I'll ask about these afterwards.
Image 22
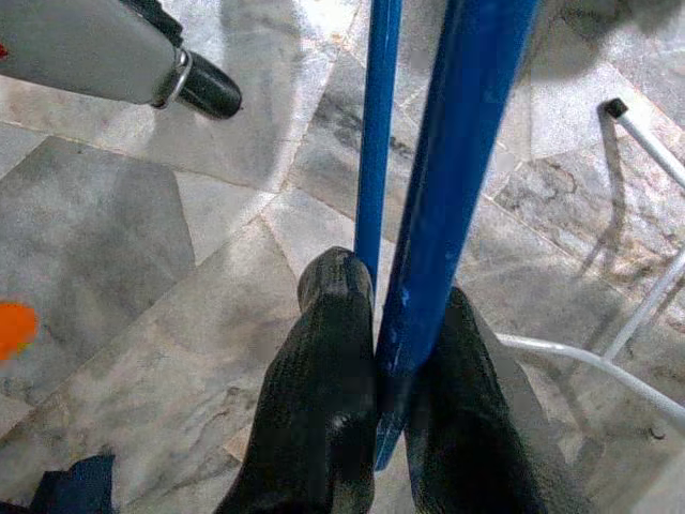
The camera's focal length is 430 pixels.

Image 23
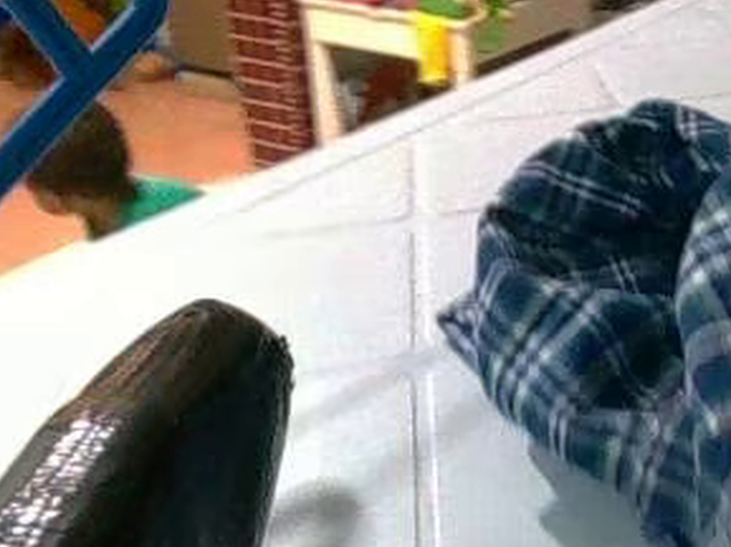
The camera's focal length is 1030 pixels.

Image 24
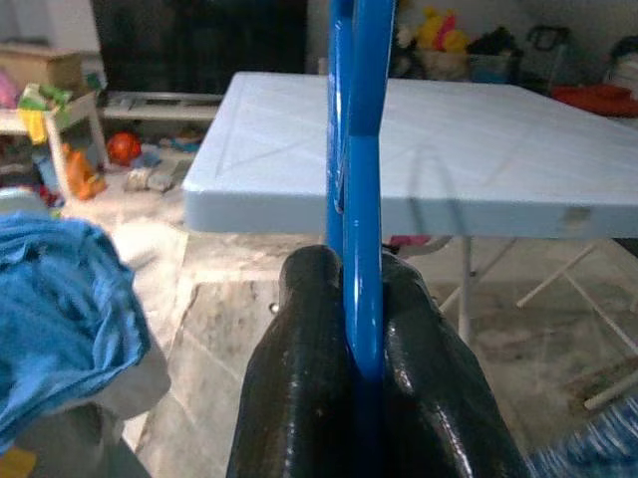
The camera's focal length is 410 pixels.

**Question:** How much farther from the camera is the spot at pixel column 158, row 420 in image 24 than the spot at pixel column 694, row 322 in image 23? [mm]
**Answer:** 777 millimeters

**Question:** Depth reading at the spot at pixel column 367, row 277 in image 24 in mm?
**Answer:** 67 millimeters

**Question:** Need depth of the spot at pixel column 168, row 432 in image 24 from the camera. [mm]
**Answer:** 945 millimeters

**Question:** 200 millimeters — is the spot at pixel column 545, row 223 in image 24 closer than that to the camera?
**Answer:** no

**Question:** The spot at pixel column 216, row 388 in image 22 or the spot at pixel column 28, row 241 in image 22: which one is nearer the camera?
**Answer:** the spot at pixel column 28, row 241 in image 22

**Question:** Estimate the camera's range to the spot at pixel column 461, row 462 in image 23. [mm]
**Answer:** 276 millimeters

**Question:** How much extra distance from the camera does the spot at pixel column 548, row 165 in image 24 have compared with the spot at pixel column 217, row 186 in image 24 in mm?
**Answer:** 152 millimeters

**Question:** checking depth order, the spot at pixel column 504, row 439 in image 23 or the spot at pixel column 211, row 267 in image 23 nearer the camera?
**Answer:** the spot at pixel column 504, row 439 in image 23

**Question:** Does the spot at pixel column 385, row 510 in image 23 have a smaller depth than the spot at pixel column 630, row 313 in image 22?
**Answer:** yes

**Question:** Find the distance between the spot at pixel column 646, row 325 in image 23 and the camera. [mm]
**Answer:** 237 millimeters

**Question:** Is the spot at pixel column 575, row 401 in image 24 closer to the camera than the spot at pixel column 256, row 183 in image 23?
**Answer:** no

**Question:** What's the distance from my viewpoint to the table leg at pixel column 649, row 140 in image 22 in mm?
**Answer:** 734 millimeters

